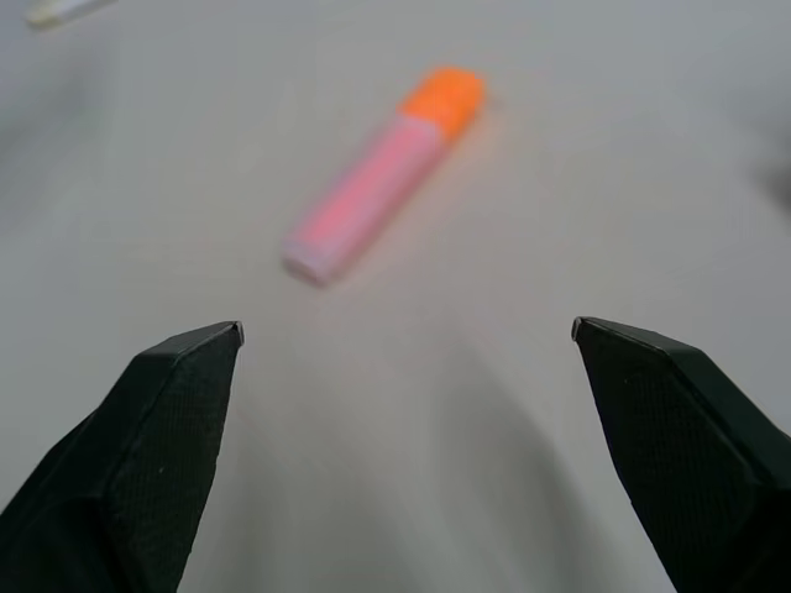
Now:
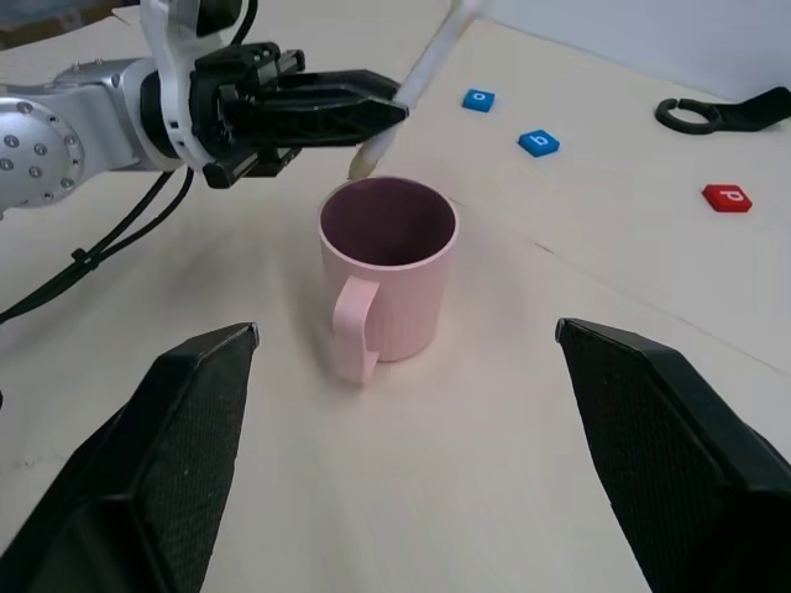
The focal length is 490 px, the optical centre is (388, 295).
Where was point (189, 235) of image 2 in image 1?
[116, 152]
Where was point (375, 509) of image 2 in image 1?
[459, 413]
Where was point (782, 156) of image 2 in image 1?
out of view
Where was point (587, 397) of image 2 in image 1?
on the gripper
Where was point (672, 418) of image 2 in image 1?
on the gripper
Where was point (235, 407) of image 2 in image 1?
on the gripper
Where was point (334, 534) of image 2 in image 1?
[403, 469]
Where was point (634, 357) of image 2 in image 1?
on the gripper
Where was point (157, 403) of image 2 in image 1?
on the gripper
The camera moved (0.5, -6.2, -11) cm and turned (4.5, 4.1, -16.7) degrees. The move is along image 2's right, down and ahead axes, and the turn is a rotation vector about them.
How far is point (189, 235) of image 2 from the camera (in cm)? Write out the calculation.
Match in image 1: (116, 152)
Lens distortion: small
With the camera's turn undone = (116, 152) rotated by (-4.5, -4.1, 16.7) degrees = (125, 110)
Parallax in y = 110 - 235 = -125 px
Pixels from centre = 110 - 295 = -185 px
Depth = (focal length * move down - pixels from centre * move ahead) / parallax = (490 * (-6.2) - (-185) * (-11)) / (-125) = (-3038 - 2035) / (-125) = -5073 / (-125) = 40.6 cm
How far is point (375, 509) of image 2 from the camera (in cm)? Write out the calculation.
Match in image 1: (459, 413)
Lens distortion: small
With the camera's turn undone = (459, 413) rotated by (-4.5, -4.1, 16.7) degrees = (382, 464)
Parallax in y = 464 - 509 = -45 px
Pixels from centre = 464 - 295 = 169 px
Depth = (focal length * move down - pixels from centre * move ahead) / parallax = (490 * (-6.2) - 169 * (-11)) / (-45) = (-3038 - (-1859)) / (-45) = -1179 / (-45) = 26.2 cm
